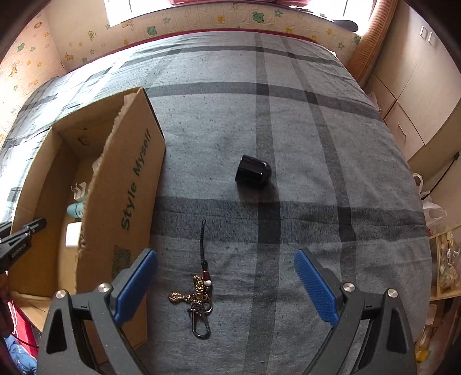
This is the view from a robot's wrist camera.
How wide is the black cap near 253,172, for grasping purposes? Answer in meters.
0.042 meters, roughly.
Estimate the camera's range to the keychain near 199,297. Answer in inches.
I'd say 7.1 inches.
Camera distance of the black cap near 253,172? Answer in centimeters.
Somewhere near 21.1 centimeters.
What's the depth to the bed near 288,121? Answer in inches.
It's about 11.3 inches away.
